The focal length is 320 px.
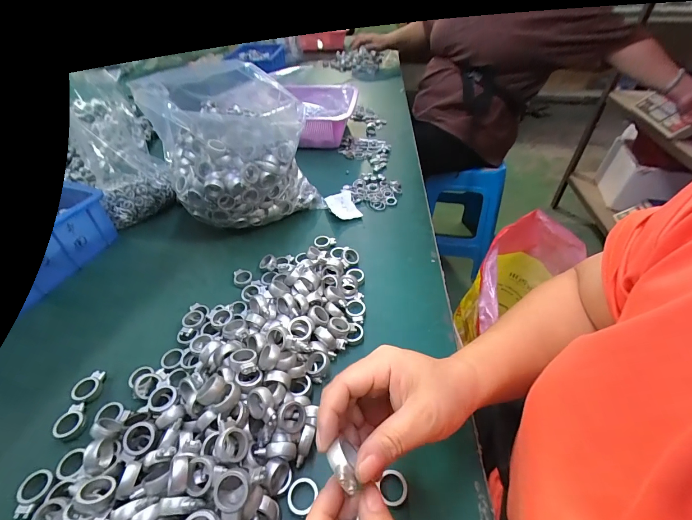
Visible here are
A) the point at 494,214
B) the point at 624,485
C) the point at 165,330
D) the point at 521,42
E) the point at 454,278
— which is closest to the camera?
the point at 624,485

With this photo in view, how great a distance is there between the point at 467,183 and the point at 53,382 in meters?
1.103

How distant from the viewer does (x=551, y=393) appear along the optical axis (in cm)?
21.6

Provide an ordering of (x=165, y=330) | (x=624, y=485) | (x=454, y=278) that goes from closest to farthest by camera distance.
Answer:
(x=624, y=485)
(x=165, y=330)
(x=454, y=278)

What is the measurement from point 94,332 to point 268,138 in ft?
1.131

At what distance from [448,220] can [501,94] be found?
2.554 feet

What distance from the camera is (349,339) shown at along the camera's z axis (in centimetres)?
37.7

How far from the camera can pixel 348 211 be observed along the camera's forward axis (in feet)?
1.884

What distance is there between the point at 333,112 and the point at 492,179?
606mm

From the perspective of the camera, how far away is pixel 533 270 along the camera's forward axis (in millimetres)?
746

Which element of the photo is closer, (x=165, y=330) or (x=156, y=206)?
(x=165, y=330)

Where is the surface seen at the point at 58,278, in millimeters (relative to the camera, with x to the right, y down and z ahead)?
(-409, 26, 462)

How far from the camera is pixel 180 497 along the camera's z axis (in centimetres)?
24.2

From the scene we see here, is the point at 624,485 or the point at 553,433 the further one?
the point at 553,433

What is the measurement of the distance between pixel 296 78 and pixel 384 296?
2.157 feet

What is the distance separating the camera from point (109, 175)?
57.4 cm

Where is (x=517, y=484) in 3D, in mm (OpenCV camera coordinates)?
(118, 154, 224)

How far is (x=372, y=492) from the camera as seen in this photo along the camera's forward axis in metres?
0.195

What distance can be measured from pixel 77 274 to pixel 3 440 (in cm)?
25.2

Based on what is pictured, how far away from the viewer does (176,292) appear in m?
0.455

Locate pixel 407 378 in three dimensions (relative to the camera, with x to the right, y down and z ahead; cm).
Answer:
(4.3, 8.1, 22.3)

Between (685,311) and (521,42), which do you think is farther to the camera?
(521,42)

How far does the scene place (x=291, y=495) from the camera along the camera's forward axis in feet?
0.889
